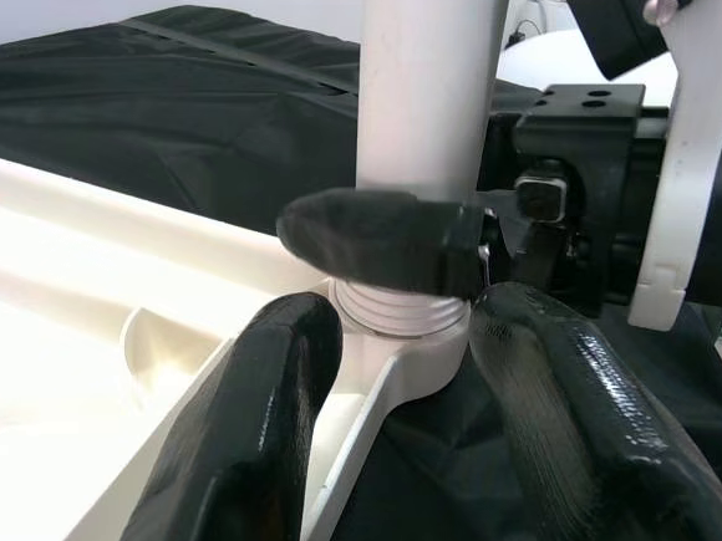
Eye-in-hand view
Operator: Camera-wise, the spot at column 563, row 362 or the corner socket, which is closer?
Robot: the spot at column 563, row 362
